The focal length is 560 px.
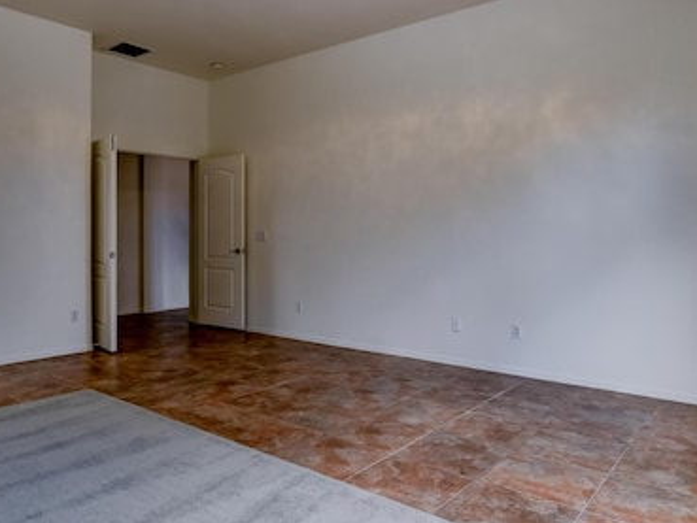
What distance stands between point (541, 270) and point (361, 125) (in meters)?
2.35

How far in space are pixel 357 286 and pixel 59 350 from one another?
304 centimetres

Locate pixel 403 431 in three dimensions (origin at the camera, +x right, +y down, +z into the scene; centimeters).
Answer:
(32, 104, 355)

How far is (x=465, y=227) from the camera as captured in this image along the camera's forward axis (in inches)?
202

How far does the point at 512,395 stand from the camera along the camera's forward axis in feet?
14.3

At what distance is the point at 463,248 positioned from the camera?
16.9 ft

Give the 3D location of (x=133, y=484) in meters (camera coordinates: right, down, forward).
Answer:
(-1.05, 1.07, 2.70)

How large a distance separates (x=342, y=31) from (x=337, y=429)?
153 inches

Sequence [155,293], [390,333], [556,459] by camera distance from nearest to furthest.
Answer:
[556,459] → [390,333] → [155,293]

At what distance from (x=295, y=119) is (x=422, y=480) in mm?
4553

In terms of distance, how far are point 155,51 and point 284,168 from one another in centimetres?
196

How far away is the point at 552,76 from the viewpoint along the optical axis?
460 centimetres

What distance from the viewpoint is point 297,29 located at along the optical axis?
5362 mm

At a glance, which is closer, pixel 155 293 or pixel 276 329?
pixel 276 329

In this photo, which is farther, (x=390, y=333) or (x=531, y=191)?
(x=390, y=333)

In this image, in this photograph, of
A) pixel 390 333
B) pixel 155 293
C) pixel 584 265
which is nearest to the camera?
pixel 584 265

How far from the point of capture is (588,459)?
3.20 m

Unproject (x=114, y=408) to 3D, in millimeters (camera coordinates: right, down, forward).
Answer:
(-1617, 1004, 3796)

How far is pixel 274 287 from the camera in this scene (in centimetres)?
668

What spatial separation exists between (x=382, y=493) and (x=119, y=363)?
331cm

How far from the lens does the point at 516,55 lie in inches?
188

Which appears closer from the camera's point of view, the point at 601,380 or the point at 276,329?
the point at 601,380

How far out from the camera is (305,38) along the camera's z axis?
567 cm
